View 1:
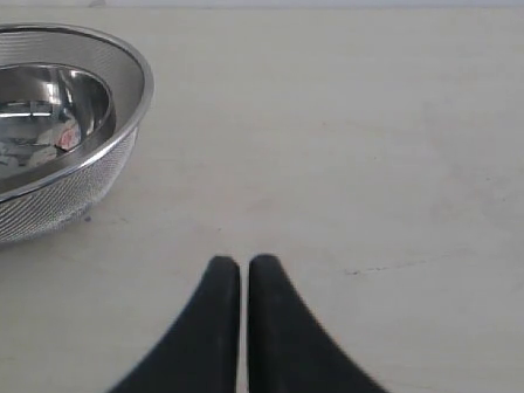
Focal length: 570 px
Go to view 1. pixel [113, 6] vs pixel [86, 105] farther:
pixel [113, 6]
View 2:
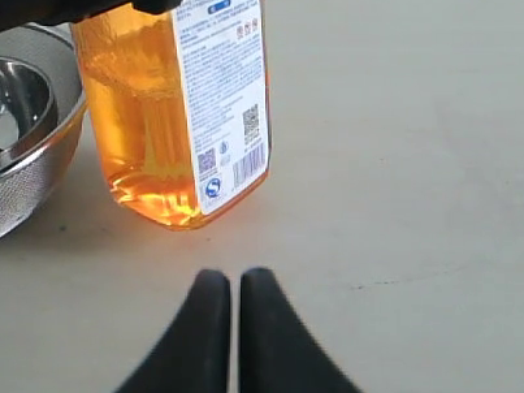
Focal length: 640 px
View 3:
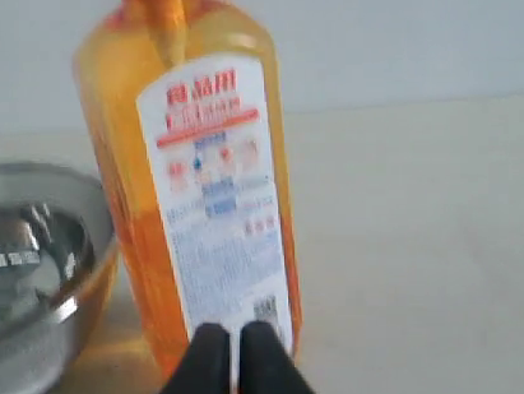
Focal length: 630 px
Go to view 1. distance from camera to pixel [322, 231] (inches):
14.2
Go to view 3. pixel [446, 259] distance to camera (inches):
17.2
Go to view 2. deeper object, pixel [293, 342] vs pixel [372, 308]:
pixel [372, 308]
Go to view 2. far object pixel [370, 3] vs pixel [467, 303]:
pixel [370, 3]
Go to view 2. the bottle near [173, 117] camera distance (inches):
11.5
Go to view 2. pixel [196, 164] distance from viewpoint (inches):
12.3
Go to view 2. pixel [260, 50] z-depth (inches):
11.9
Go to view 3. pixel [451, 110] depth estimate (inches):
25.6
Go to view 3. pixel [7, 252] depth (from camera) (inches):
16.7
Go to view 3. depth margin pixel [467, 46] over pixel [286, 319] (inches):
11.0
